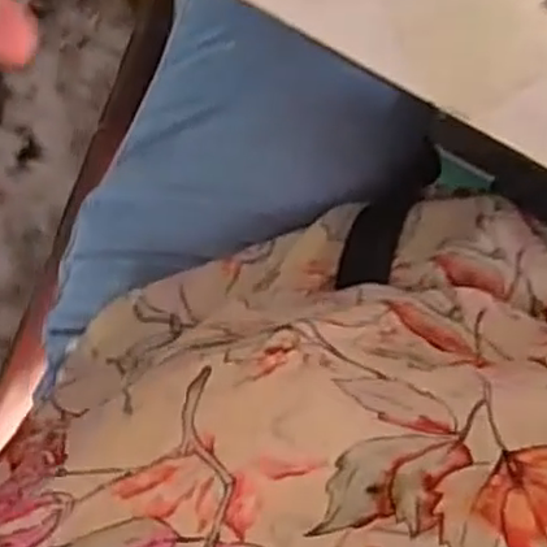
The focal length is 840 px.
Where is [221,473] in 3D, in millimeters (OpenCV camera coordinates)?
(-13, 50, 210)

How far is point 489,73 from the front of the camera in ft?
1.19

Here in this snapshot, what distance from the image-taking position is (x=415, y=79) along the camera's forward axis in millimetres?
360

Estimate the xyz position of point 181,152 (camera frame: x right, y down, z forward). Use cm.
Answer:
(-4.7, -6.2, 42.3)

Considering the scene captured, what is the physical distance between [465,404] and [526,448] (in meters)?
0.02

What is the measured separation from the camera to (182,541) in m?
0.20

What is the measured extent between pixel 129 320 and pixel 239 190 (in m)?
0.08

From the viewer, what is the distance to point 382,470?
0.21 m

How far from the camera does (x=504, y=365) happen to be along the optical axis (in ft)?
0.84

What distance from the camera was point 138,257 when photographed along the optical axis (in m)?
0.43

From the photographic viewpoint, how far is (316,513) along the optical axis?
205 mm

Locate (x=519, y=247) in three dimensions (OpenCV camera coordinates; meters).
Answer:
(0.115, -0.013, 0.397)

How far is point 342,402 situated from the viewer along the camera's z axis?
0.23m

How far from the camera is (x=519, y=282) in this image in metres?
0.38

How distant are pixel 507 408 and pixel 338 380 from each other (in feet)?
0.15

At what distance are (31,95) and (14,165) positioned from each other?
8.1cm
